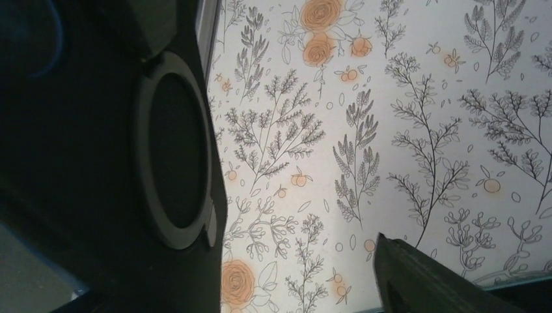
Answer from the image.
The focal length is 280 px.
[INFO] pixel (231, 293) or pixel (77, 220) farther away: Pixel (231, 293)
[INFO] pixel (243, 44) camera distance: 29.5 centimetres
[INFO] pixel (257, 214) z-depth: 24.9 centimetres
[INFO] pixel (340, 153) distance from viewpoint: 23.0 centimetres
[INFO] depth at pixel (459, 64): 20.5 centimetres
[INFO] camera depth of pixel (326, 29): 25.7 centimetres
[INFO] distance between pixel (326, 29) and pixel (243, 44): 8.9 centimetres
